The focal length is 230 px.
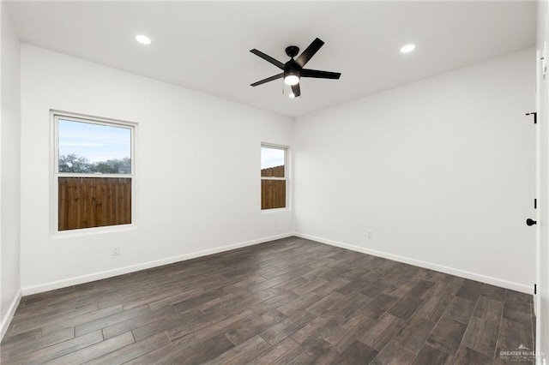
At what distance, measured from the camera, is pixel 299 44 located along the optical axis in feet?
8.44

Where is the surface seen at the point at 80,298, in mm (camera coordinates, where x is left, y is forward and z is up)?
(2092, 2512, -1251)

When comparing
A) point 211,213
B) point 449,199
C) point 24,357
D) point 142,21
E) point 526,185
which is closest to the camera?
point 24,357

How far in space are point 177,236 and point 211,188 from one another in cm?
94

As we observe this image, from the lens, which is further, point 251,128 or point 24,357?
point 251,128

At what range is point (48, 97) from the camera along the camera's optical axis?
2.70 meters

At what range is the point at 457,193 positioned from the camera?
3137 mm

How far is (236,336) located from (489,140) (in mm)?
3610

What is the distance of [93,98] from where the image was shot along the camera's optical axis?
9.74 ft

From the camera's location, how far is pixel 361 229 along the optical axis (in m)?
4.22

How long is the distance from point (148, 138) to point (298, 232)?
3612mm

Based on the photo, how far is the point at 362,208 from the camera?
4.21 m

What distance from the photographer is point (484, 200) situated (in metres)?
2.94

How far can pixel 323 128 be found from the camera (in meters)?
4.86

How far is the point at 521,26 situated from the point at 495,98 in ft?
2.66

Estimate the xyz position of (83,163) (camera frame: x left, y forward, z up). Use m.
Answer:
(2.47, 3.02, 0.25)

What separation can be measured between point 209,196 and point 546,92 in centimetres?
388

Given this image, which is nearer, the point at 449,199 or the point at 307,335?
the point at 307,335

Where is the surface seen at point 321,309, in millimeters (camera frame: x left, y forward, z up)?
(-463, 2312, -1263)

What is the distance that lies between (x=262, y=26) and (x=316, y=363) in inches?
114

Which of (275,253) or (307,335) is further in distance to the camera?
(275,253)

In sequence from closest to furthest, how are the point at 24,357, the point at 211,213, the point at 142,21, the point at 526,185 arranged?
the point at 24,357, the point at 142,21, the point at 526,185, the point at 211,213

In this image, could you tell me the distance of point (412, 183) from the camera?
3576 mm
